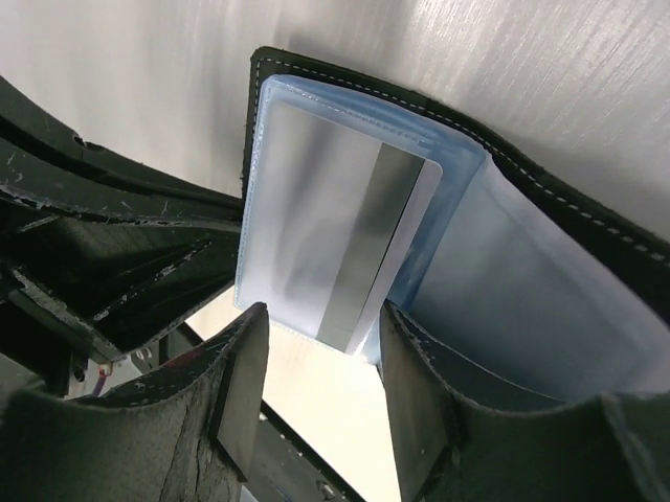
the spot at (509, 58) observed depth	0.102 meters
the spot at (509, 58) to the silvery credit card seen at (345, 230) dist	0.066 meters
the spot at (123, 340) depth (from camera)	0.152 meters
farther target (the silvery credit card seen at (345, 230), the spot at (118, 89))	The spot at (118, 89)
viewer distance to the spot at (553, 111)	0.101 meters
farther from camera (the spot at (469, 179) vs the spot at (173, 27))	The spot at (173, 27)
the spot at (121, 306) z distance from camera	0.148 meters
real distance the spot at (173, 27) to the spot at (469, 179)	0.139 meters
